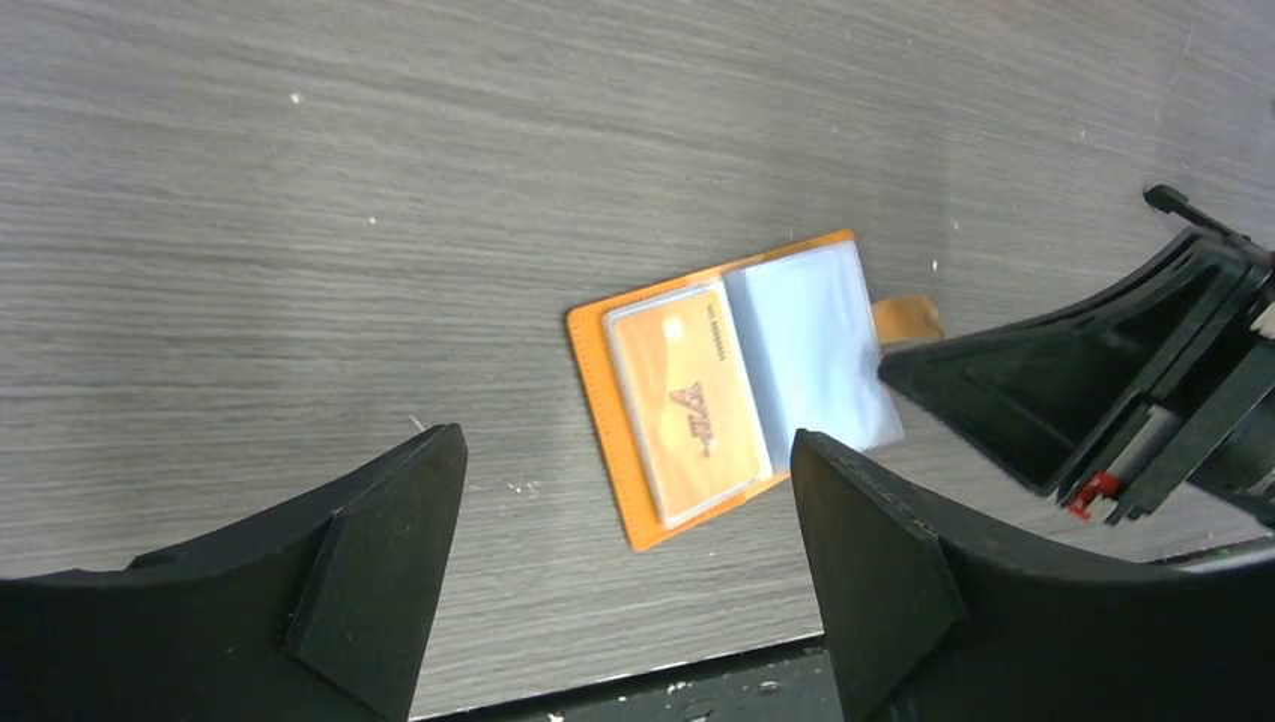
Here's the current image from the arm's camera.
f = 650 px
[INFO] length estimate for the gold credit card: 9.3cm
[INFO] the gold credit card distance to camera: 27.4cm
